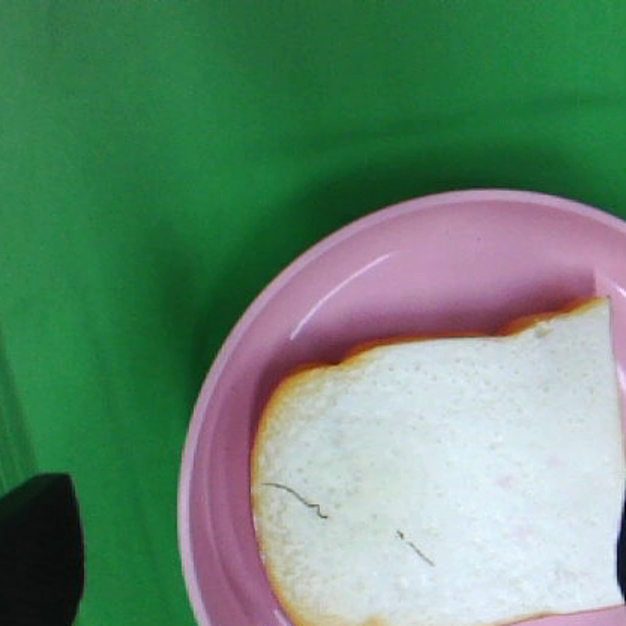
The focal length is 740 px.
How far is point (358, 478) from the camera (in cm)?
24.8
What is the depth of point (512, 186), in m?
0.274
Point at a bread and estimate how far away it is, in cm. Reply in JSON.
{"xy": [440, 476], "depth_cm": 25.1}
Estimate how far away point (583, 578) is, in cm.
26.1
